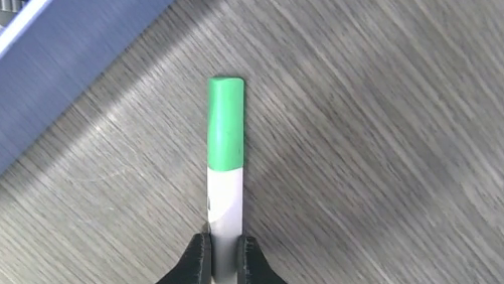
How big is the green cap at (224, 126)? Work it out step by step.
Actual size ≈ 3.1 cm
Endpoints: (224, 170), (226, 78)
Size in pixels = √((226 - 224)² + (170 - 78)²) = 92 px
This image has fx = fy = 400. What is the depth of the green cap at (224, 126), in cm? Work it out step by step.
Distance = focal length · actual size / size in pixels = 400 · 3.1 / 92 = 13.5 cm
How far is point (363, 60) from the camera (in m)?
0.129
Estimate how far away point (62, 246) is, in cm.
16.0
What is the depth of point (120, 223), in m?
0.154
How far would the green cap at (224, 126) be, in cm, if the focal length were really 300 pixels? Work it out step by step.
Distance = focal length · actual size / size in pixels = 300 · 3.1 / 92 = 10.1 cm
